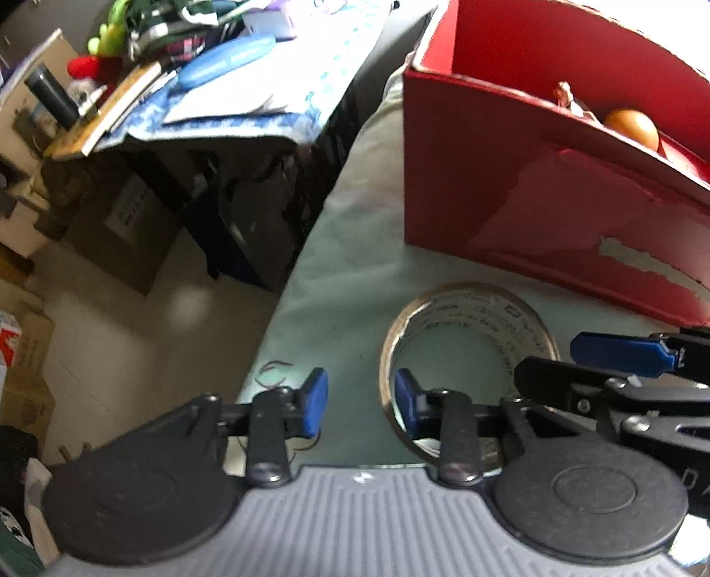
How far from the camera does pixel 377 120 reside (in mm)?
271

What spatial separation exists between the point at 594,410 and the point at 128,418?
144.8 centimetres

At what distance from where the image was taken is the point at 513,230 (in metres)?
0.17

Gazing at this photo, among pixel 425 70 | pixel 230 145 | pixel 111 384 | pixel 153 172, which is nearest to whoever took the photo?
pixel 425 70

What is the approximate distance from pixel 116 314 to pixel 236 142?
1.30 meters

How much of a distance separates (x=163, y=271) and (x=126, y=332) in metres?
0.32

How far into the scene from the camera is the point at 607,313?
188 mm

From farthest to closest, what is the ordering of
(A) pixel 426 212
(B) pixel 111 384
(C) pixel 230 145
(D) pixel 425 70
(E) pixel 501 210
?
(B) pixel 111 384
(C) pixel 230 145
(A) pixel 426 212
(E) pixel 501 210
(D) pixel 425 70

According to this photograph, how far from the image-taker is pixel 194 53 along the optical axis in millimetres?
399

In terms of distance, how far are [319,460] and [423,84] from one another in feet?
0.67

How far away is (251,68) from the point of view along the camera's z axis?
36.2cm

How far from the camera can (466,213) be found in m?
0.17

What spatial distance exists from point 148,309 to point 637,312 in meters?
1.47

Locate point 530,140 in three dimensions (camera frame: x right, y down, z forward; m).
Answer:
(0.064, -0.060, 0.107)

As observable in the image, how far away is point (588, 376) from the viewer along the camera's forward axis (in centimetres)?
8.8

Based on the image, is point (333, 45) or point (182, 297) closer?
point (333, 45)

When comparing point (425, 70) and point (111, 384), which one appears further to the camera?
point (111, 384)

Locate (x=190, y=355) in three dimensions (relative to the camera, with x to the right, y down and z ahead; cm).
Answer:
(-63.9, 22.0, 106.7)

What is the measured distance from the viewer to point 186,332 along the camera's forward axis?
3.610ft

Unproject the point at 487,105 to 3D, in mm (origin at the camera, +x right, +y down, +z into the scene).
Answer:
(45, -70, 101)

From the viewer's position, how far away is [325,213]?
24.5cm

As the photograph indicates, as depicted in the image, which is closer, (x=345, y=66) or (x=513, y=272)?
(x=513, y=272)

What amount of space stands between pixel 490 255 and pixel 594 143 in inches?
4.34
